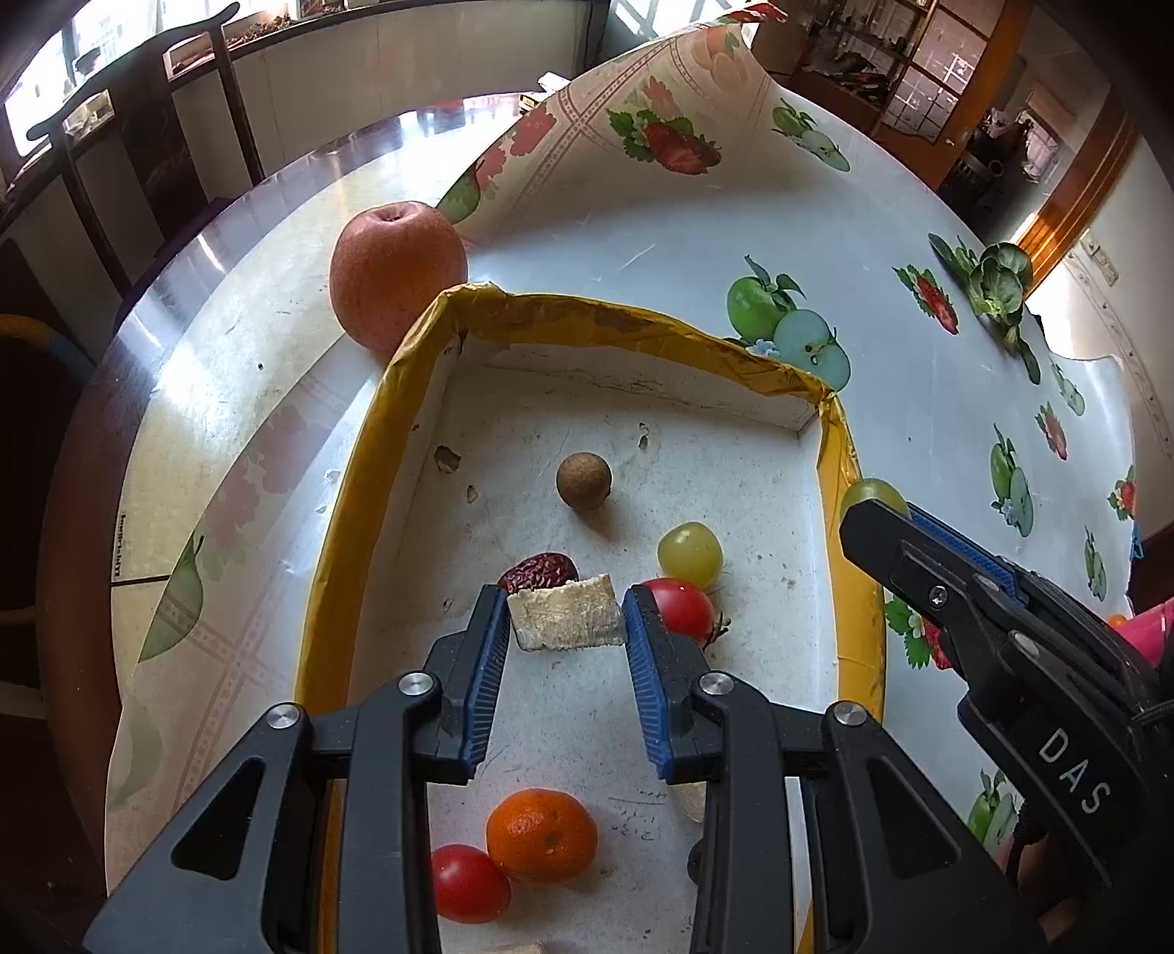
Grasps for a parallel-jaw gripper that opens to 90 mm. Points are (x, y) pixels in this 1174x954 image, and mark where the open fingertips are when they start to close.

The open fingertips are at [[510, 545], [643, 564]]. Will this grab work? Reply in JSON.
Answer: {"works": false, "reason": "misses"}

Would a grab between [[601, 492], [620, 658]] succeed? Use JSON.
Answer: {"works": false, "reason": "finger_hits_object"}

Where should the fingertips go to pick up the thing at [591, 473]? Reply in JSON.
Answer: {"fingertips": [[531, 465], [630, 511]]}

